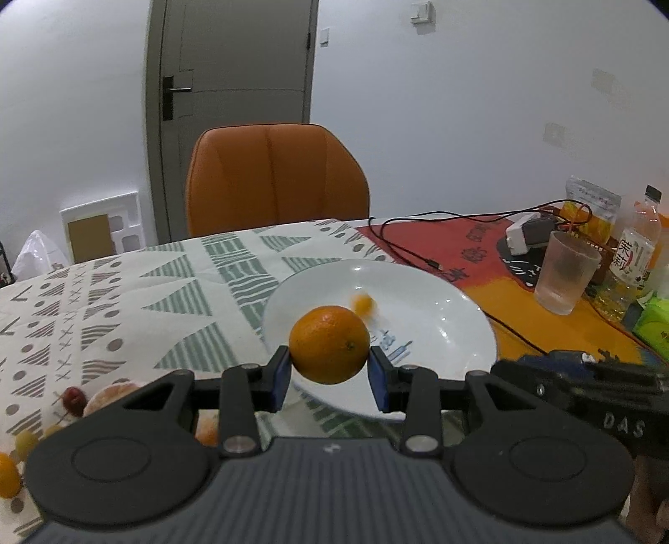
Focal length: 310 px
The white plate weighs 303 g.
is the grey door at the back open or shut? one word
Shut

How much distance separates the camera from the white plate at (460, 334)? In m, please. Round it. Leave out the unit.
0.27

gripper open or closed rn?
It's closed around an orange.

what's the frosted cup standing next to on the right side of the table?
It's next to a clear plastic bottle with a dark cap.

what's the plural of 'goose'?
Geese

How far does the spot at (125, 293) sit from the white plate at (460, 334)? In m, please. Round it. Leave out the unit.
0.37

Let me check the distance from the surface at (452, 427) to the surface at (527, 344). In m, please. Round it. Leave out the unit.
0.17

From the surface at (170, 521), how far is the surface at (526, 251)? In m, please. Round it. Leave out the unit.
0.61

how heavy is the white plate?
303 g

